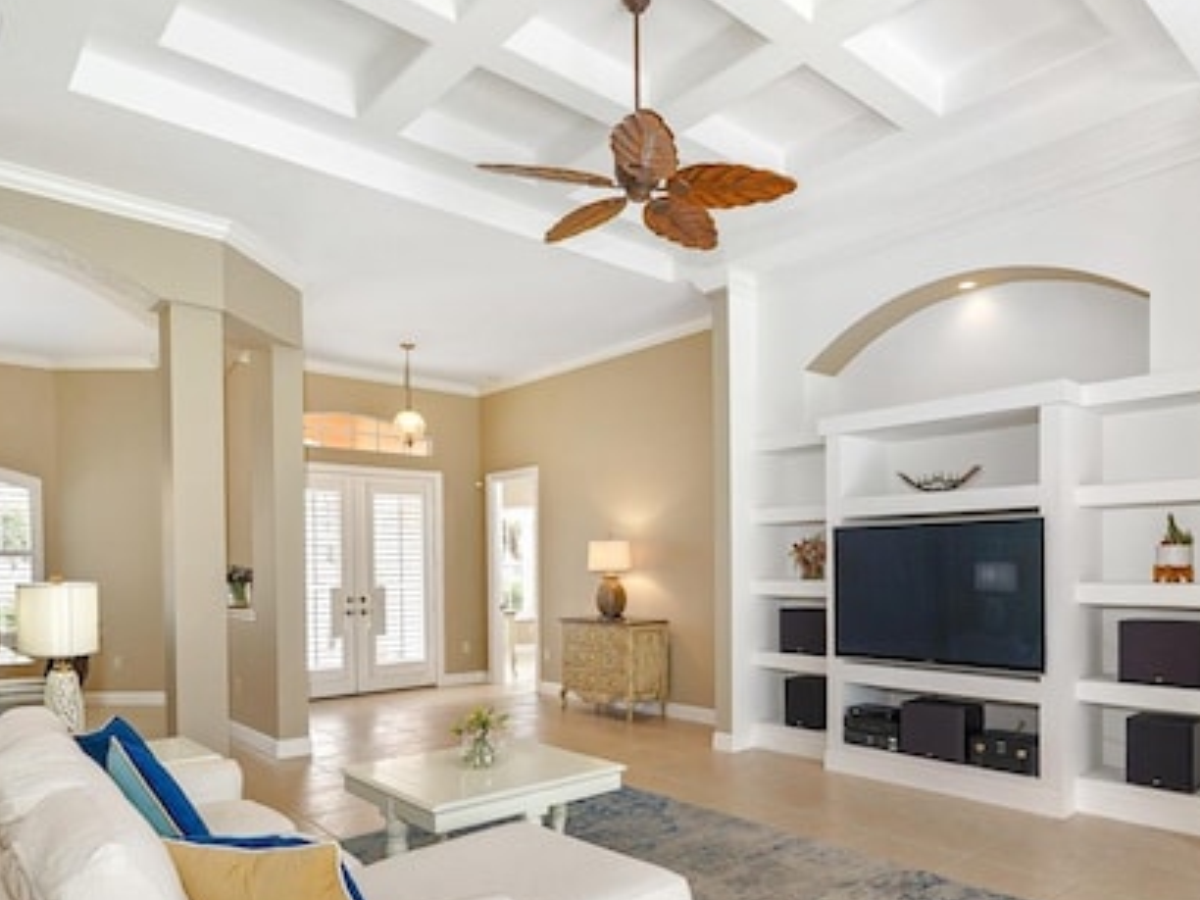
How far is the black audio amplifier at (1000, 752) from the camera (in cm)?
483.4
